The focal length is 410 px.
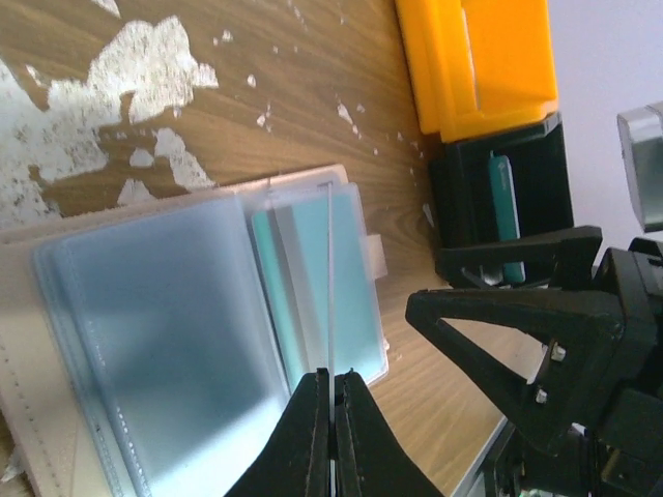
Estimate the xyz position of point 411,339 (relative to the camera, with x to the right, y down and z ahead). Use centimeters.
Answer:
(5.3, 5.6, 26.5)

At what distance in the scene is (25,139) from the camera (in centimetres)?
9.9

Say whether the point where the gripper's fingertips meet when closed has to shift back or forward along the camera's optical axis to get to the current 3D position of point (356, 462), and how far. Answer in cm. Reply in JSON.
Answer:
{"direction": "back", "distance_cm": 3.8}

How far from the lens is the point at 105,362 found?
0.106 m

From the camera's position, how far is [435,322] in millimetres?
179

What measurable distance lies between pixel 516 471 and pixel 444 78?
1.240 ft

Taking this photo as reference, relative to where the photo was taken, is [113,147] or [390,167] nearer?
[113,147]

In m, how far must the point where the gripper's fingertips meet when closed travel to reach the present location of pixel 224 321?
0.055

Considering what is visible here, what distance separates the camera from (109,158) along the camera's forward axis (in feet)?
0.379

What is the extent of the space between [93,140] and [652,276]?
20.3 cm

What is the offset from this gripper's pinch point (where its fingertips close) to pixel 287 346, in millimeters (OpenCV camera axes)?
(-17, 2, 62)

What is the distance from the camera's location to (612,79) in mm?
610

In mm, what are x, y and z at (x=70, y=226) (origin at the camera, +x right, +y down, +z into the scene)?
(-68, -7, 106)

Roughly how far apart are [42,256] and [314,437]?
0.080m

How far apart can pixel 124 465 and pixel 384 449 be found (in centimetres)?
8.6

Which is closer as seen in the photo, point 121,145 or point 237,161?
point 121,145

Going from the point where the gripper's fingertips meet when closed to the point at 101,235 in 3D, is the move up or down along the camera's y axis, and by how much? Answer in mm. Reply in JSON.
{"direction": "up", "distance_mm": 39}

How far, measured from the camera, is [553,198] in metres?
0.391

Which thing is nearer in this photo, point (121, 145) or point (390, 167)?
point (121, 145)

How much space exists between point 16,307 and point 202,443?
66 millimetres

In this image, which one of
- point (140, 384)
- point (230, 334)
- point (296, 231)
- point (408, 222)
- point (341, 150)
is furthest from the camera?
point (408, 222)

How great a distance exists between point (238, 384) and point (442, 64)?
0.742 ft

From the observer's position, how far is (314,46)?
0.201m

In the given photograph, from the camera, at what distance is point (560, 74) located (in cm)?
64.9

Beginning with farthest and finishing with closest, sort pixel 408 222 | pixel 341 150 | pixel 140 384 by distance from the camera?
pixel 408 222 > pixel 341 150 > pixel 140 384

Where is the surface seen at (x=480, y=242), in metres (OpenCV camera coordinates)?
(0.105, -0.007, 0.284)

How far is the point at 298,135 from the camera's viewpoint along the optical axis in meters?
0.186
